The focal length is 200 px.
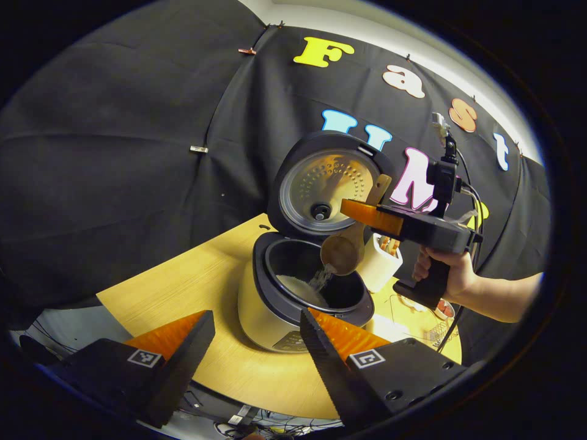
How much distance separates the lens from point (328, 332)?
4.16 inches

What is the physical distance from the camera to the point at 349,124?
0.793 m

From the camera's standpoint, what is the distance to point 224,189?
36.98 inches

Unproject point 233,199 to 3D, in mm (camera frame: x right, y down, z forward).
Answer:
(-302, -120, 950)

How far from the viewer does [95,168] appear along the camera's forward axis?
0.354m

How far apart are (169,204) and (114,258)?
0.400m

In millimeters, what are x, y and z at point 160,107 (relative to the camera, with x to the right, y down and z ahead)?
(-465, -493, 484)

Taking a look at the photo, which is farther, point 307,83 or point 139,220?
point 307,83

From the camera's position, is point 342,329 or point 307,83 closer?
point 342,329

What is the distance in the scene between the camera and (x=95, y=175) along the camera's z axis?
361mm

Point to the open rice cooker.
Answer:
(295, 293)

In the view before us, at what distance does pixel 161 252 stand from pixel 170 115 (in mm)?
776

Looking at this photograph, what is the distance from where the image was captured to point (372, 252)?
1.995ft

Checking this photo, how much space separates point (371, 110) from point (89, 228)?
1310 mm

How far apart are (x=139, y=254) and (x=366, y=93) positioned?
4.678 feet

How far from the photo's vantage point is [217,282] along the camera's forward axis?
393 mm

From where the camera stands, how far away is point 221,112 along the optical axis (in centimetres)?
79.9

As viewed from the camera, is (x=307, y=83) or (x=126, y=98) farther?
(x=307, y=83)
